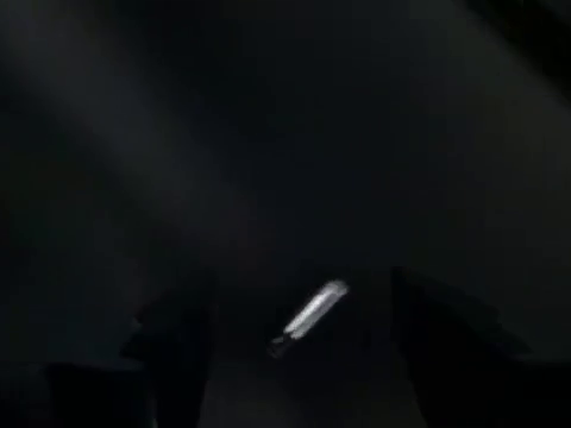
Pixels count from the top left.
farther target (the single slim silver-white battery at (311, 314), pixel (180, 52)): pixel (180, 52)
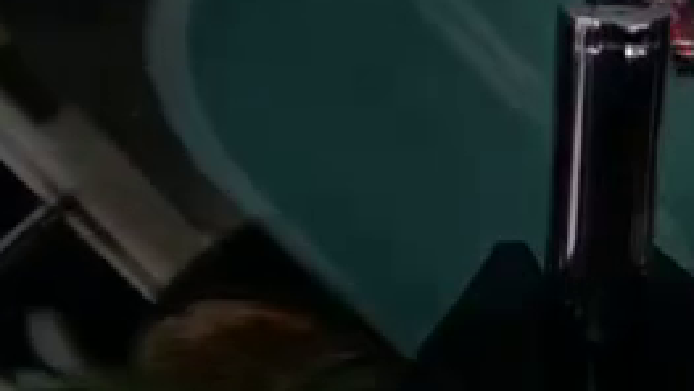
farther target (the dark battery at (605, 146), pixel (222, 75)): pixel (222, 75)
